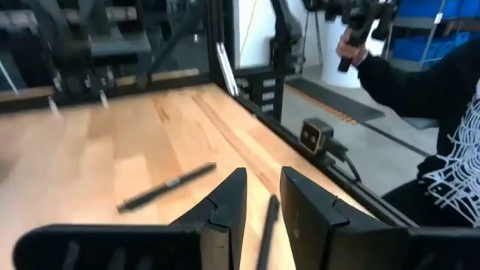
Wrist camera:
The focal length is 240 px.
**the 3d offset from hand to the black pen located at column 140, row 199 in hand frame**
Left by 5.5 inches, down by 4.9 inches and forward by 6.5 inches

